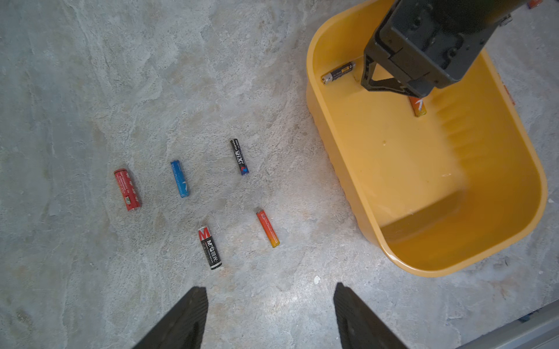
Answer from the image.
The left/right gap between the gripper fingers and the shallow yellow plastic storage box at (441, 176) measures 20 centimetres right.
If you compare the blue battery at (179, 177) and the orange-red battery at (121, 173), the one nearest the gripper jaws is the blue battery.
